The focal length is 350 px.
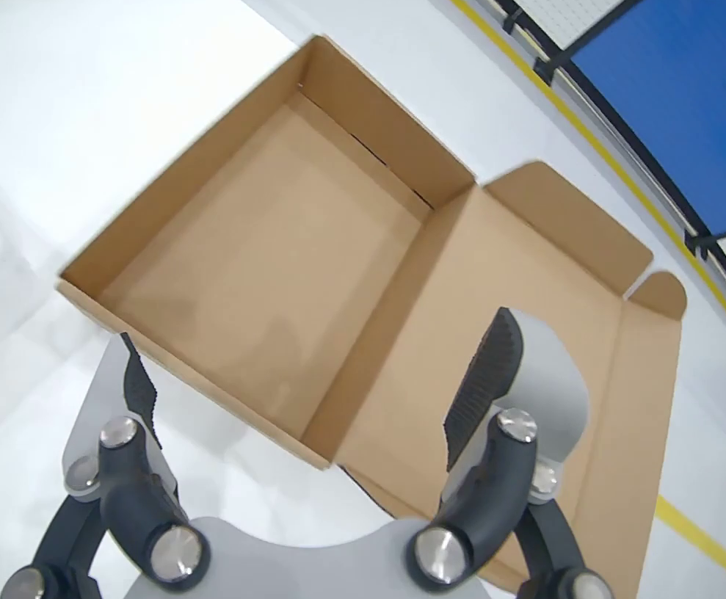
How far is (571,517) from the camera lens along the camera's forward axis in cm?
30.4

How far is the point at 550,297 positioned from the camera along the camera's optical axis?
1.159ft

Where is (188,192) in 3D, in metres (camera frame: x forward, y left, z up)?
(0.271, 0.141, 0.085)

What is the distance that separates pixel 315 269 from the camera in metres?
0.324

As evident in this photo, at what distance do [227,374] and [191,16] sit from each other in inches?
14.03

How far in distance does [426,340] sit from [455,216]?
129 millimetres

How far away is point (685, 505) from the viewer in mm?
1326

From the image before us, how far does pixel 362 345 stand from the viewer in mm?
313

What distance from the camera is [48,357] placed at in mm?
222

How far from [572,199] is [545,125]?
135.5cm

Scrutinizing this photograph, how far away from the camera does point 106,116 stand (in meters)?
0.270

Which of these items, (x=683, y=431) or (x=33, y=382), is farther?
(x=683, y=431)

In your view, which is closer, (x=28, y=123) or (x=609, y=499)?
(x=28, y=123)

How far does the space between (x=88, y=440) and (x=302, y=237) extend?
0.864 feet

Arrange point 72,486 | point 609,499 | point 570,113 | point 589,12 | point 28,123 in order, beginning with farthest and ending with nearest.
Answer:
1. point 570,113
2. point 589,12
3. point 609,499
4. point 28,123
5. point 72,486

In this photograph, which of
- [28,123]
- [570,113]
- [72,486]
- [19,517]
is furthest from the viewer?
[570,113]

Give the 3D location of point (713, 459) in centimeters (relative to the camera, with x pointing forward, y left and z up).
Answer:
(147.4, -142.5, -65.3)

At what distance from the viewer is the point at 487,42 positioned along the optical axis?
1399 millimetres

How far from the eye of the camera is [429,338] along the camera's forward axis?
0.948ft

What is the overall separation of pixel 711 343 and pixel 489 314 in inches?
79.73

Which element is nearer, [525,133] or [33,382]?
[33,382]

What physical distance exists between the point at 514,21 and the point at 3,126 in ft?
5.959

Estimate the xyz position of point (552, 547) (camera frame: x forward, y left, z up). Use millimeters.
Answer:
(77, -40, -53)
